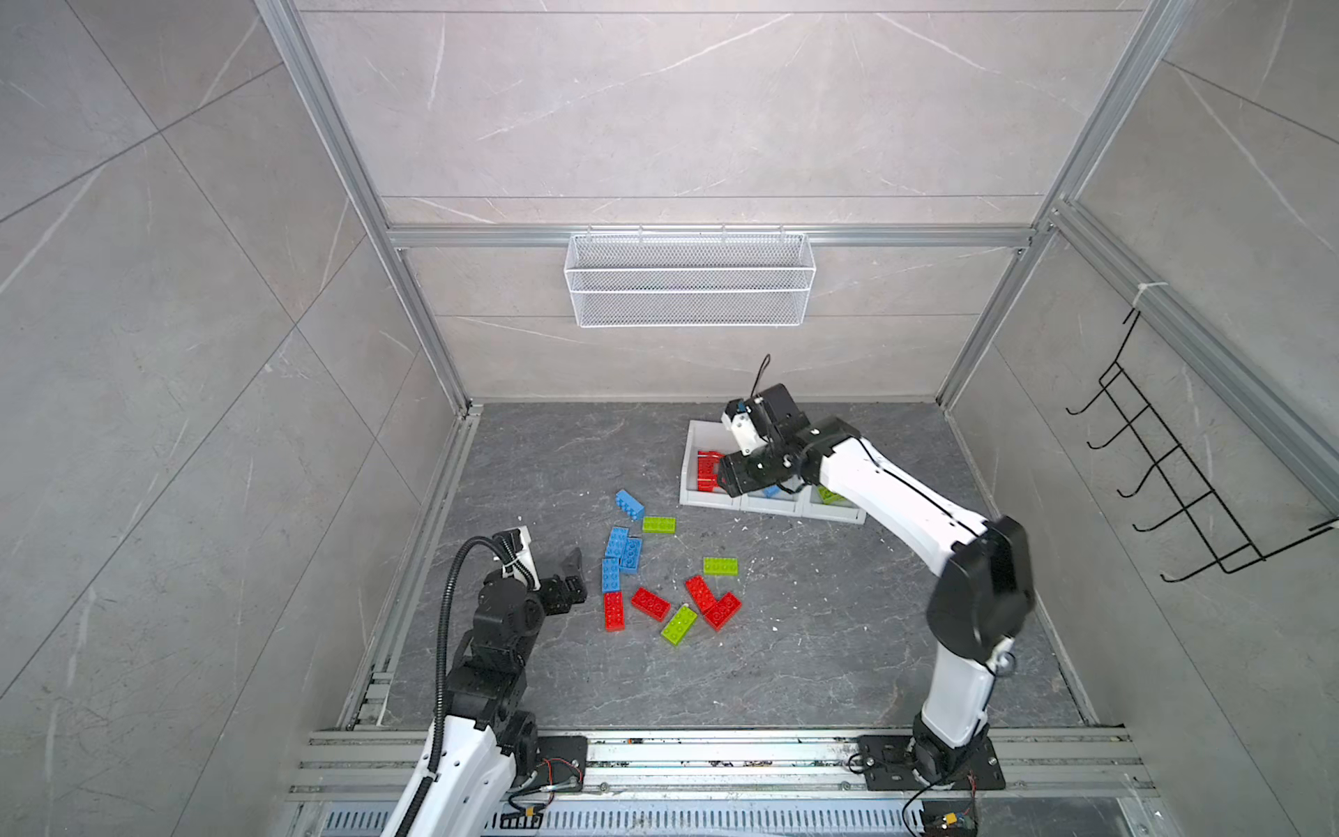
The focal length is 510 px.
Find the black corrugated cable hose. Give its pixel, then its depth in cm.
(486, 539), 62.6 cm
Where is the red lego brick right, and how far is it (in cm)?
(722, 609), 88.7 cm
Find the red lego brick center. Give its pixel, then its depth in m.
(697, 587), 0.911 m
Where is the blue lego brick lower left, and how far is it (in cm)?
(611, 565), 93.9 cm
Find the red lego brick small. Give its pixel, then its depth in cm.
(653, 605), 89.1 cm
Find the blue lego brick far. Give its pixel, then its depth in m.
(632, 507), 1.011 m
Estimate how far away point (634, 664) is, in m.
0.848
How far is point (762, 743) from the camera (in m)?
0.787
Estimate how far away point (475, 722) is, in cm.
55.0
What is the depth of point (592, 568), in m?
0.956
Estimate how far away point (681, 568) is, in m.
0.953
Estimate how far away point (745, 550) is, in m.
0.982
